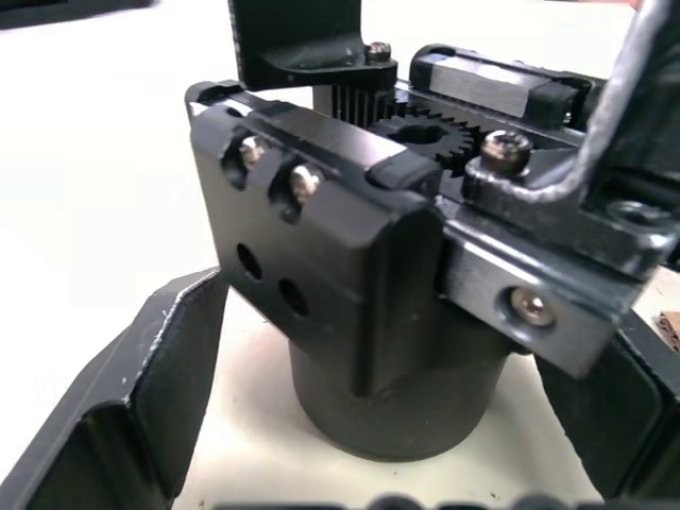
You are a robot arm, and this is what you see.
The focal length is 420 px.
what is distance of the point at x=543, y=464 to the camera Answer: Roughly 86 mm from the viewpoint.
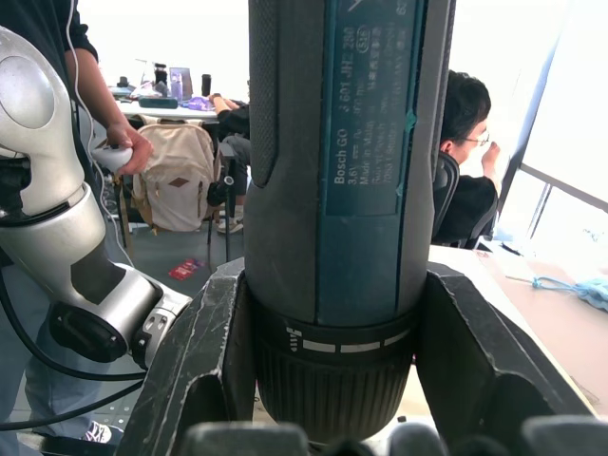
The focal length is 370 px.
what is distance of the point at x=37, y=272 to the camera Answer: Roughly 263 mm from the viewpoint.
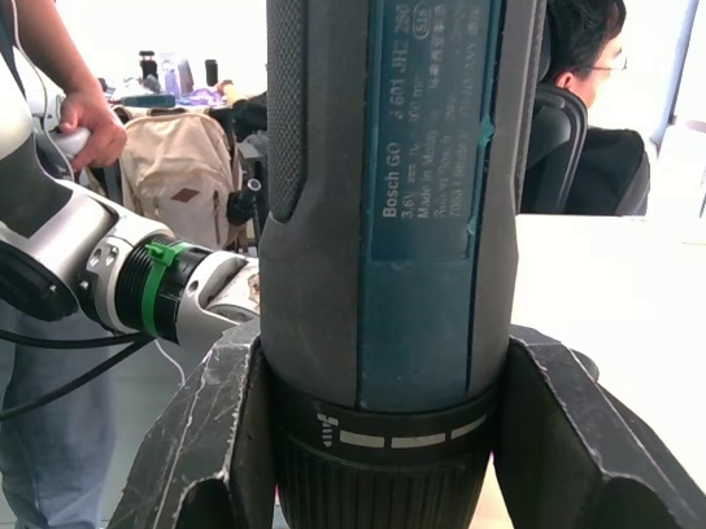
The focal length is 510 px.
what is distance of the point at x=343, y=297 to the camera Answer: Roughly 65 mm from the viewpoint.
